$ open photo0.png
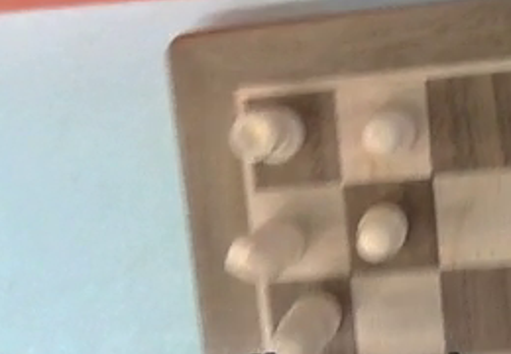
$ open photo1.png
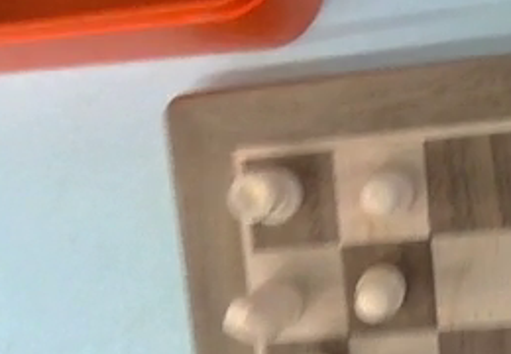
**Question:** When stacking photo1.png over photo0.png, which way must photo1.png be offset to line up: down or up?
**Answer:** up

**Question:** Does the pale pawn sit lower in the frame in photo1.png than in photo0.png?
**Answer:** yes

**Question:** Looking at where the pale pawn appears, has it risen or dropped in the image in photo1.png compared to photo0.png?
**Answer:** dropped

